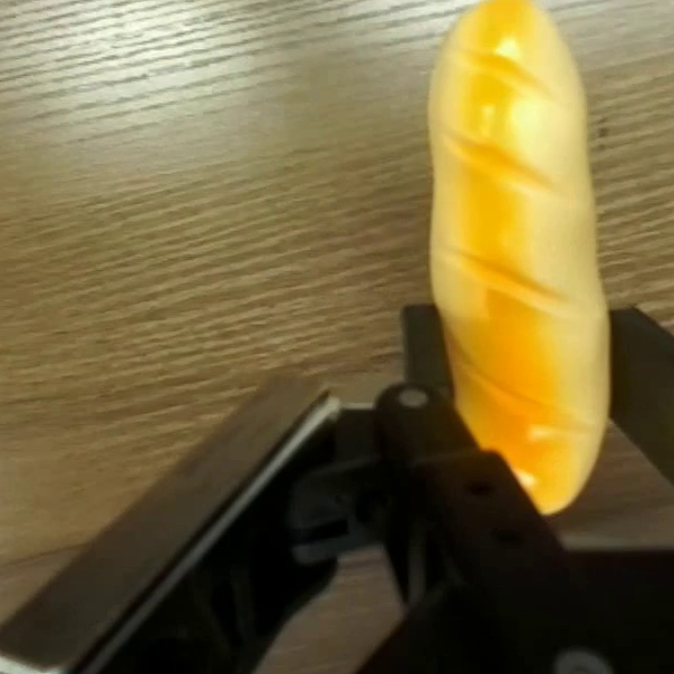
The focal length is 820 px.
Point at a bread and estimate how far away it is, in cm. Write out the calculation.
Location: (512, 193)
Edge pixels: (430, 265), (597, 247)
Apparent size = √((597 − 430)² + (265 − 247)²) = 168 px
Real size ≈ 3.4 cm
Distance = focal length × real size ÷ apparent size = 820 × 3.4 ÷ 168 = 16.6 cm
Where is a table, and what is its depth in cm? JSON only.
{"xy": [123, 227], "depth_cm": 24.5}
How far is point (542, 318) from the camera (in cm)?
15.8
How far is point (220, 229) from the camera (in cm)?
24.4
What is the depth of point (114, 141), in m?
0.244
